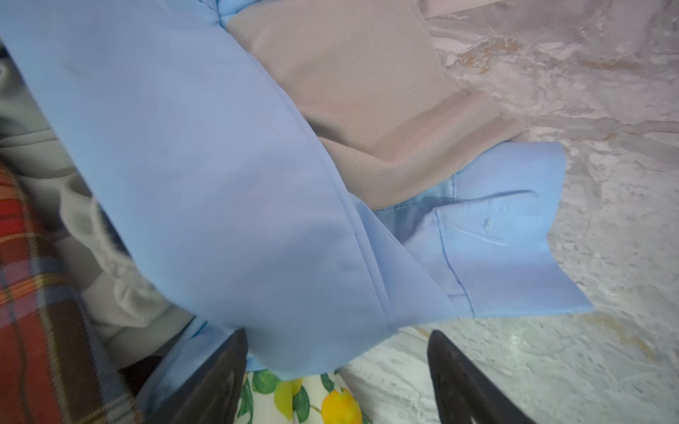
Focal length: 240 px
Rotating the image by a full turn, which half holds the cloth at 135,320, left or right?
1: left 2: right
1
Where, left or right, would the cloth at 135,320 be in a left-right mirrored copy of the picture?
1: right 2: left
1
Which side should I shove the plaid garment at 60,378 from, left or right, so it slides out of the frame across the more distant side edge?
1: right 2: left
2
